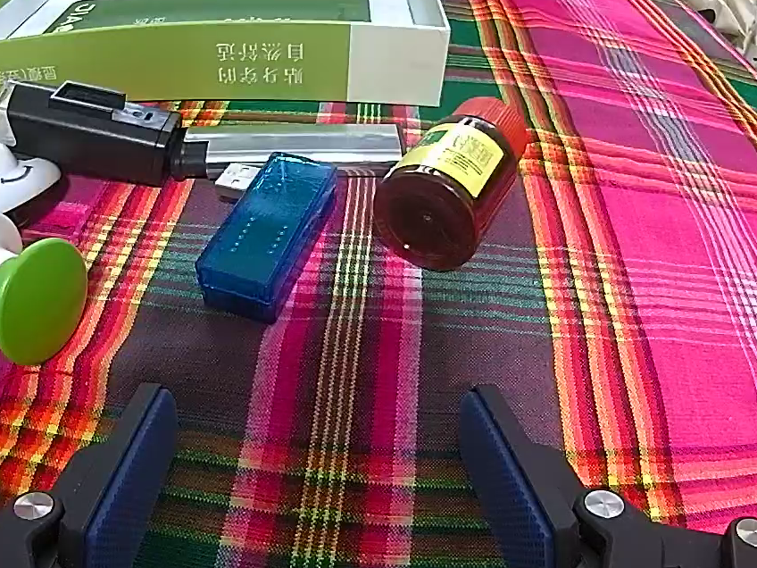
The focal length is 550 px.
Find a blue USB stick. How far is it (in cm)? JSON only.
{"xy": [250, 264], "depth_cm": 13.8}
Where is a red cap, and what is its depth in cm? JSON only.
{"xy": [503, 115], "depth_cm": 15.9}
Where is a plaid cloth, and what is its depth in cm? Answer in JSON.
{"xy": [686, 304], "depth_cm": 14.2}
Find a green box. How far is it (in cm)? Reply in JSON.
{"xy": [363, 35], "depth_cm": 18.9}
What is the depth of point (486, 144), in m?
0.146
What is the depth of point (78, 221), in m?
0.168
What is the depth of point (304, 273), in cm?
15.3
